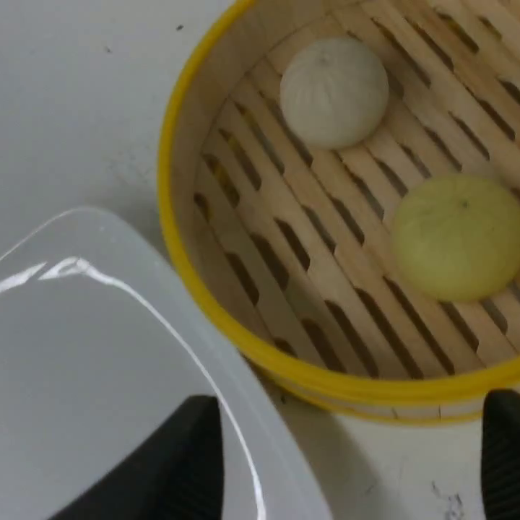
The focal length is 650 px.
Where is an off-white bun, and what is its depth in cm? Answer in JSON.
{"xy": [334, 93], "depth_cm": 30.1}
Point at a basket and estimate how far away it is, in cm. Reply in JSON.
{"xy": [425, 383], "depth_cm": 23.6}
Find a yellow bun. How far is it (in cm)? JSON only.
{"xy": [458, 236], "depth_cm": 26.3}
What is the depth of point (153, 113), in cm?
39.4
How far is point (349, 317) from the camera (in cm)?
29.1
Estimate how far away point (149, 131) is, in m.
0.389
